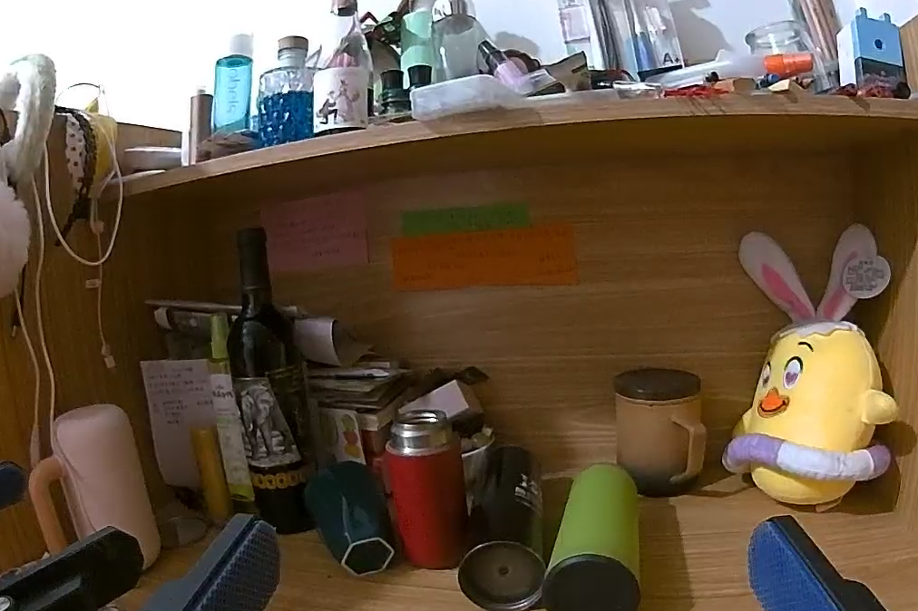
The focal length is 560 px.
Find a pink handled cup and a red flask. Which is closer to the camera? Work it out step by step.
Pink handled cup: pixel (101, 480), depth ≈ 37.7 cm
Red flask: pixel (424, 485), depth ≈ 42.7 cm
Depths: 37.7 < 42.7
Closer: pink handled cup
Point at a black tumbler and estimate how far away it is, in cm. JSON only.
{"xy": [506, 528], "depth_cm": 40.0}
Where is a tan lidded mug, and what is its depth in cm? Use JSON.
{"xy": [659, 431], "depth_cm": 52.6}
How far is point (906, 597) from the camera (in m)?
0.321
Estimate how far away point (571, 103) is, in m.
0.355
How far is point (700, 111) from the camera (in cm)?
34.1
